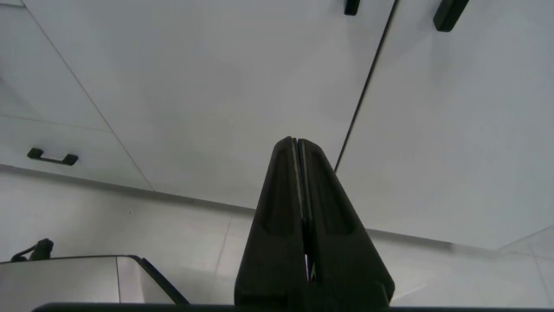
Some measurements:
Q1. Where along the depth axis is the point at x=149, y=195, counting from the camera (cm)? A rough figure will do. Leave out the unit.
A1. 79

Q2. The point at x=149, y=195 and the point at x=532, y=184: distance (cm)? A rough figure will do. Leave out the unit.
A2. 85

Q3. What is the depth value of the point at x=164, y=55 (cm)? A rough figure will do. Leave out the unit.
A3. 34

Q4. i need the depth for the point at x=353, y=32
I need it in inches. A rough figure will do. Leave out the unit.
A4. 11

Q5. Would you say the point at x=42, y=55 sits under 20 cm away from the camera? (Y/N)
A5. N

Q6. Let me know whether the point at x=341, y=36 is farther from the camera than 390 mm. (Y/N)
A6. N

